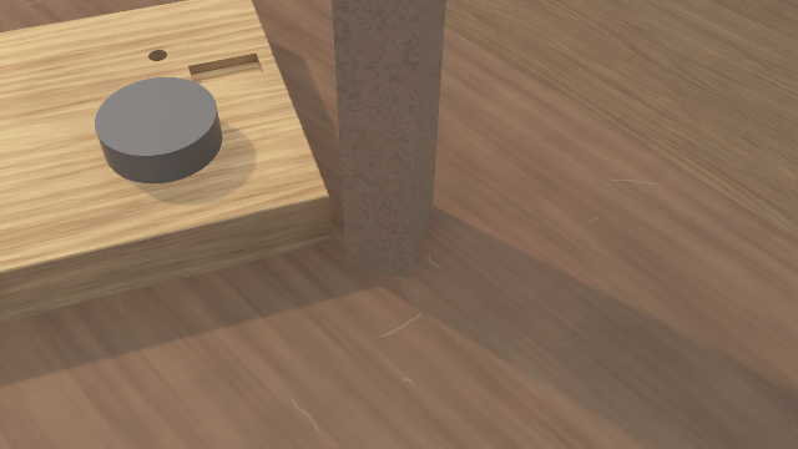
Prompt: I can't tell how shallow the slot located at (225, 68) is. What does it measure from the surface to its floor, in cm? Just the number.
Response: 0.5

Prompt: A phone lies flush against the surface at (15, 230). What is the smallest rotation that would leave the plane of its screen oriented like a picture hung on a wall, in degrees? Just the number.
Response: 90

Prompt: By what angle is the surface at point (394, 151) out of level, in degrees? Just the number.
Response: 90

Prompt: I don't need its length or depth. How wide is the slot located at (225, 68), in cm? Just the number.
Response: 1.3

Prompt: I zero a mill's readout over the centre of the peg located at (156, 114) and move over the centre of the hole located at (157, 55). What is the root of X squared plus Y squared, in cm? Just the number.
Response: 5.4

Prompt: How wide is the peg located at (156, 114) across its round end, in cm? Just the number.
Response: 4.3

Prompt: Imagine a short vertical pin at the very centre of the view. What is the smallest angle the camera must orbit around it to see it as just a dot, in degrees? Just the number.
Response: 42

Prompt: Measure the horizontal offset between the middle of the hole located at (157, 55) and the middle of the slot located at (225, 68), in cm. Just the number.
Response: 3.0

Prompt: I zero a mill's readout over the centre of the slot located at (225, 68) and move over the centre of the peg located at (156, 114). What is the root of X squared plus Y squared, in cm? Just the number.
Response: 4.8

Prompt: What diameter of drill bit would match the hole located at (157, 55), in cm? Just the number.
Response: 0.8

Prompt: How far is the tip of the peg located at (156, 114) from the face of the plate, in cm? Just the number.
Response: 1.4

